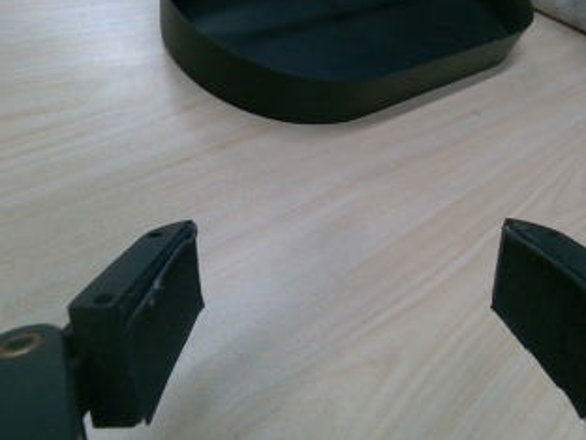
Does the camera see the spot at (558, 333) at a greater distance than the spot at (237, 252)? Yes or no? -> no
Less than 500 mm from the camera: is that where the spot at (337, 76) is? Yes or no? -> yes
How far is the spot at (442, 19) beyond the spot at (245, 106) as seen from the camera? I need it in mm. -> roughly 109 mm
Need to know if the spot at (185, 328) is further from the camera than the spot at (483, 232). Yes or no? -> no
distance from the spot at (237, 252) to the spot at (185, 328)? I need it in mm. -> roughly 77 mm
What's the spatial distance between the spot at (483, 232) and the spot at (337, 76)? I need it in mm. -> roughly 125 mm
